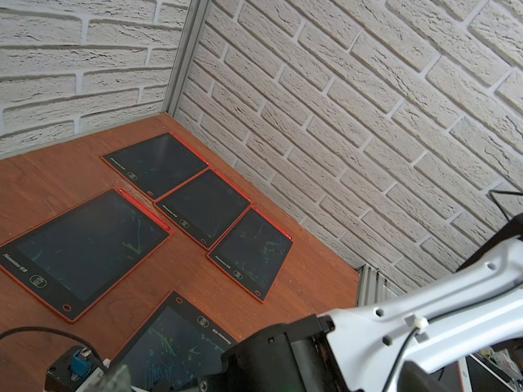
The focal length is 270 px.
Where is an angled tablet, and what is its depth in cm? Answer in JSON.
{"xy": [157, 162], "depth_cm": 62.2}
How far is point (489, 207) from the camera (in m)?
0.596
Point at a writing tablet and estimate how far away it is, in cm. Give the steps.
Pixel: (68, 260)
Edges: (56, 216), (116, 283)
Span in the image = sqrt((116 - 56)**2 + (283 - 216)**2) = 90 px
Actual span ~ 14.5 cm
Distance = focal length * actual span / span in the image = 270 * 14.5 / 90 = 43.5 cm
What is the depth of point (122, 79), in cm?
59.4
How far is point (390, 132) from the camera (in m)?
0.604
